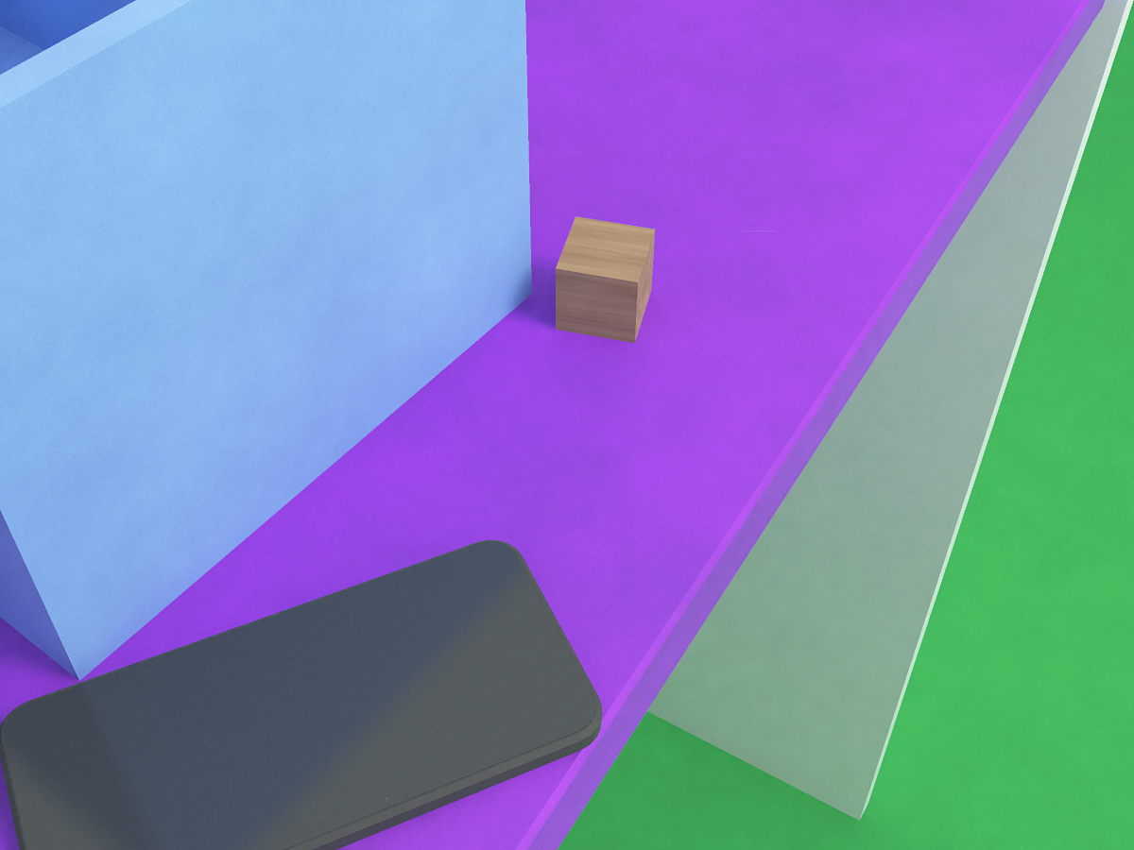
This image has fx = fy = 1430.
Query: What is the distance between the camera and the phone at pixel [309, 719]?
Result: The phone at pixel [309, 719] has a depth from the camera of 14.8 in.
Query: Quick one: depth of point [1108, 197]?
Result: The distance between the lens and point [1108, 197] is 73.9 in.
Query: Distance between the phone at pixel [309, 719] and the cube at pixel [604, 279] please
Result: A straight line from the phone at pixel [309, 719] to the cube at pixel [604, 279] would be 6.8 in long.
